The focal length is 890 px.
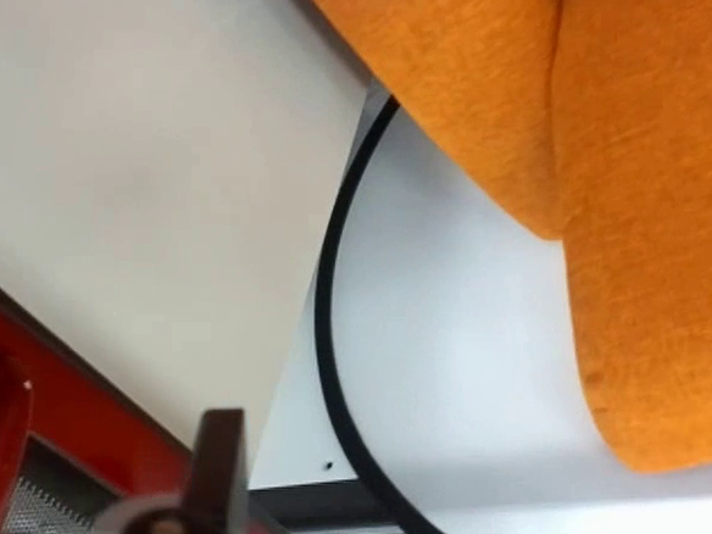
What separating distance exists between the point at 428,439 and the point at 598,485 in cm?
22.7

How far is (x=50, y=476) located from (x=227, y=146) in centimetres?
47.6

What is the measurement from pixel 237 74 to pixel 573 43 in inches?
13.13

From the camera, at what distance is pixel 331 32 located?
1028mm

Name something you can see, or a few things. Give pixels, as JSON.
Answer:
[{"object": "red door", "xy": [34, 428]}]

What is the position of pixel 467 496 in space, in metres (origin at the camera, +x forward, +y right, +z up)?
(0.920, 0.116, -0.240)

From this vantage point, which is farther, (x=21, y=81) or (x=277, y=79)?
(x=277, y=79)

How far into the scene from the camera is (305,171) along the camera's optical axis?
0.91 m

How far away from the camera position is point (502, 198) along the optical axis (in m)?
1.06

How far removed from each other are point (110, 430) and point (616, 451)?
50.0 cm

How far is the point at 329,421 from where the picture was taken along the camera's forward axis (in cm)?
113.7

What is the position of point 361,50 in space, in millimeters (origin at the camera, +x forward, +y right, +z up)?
(953, 5, 224)

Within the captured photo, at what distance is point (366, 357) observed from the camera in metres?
1.15

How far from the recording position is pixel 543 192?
3.377 ft

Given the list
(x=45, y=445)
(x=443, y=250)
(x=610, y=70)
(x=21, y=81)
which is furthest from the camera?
(x=443, y=250)

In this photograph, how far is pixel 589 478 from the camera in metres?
0.83

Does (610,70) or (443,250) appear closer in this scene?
(610,70)

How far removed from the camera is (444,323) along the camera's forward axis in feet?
3.55
